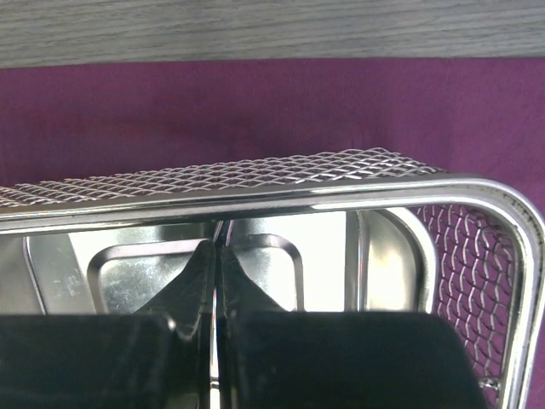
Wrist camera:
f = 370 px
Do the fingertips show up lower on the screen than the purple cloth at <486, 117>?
yes
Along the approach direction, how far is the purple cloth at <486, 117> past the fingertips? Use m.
0.037
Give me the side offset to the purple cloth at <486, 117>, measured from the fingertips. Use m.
right: 0.106
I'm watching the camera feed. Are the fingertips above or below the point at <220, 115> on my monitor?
below
